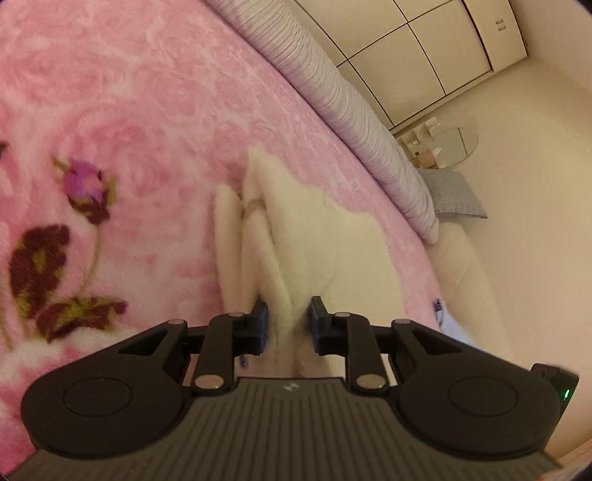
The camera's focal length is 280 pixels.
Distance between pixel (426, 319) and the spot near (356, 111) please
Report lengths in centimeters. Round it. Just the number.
73
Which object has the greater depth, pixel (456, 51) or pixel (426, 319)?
pixel (456, 51)
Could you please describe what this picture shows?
A black two-fingered gripper is positioned at a folded cream cloth on pink floral bedding, with cream panelled furniture and a pale wall in the background.
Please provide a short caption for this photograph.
Gripper at cream cloth on floral bedding
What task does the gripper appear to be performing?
The gripper appears to be grasping or handling a piece of cream fabric on a bed.
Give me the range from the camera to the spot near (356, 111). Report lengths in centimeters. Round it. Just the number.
89
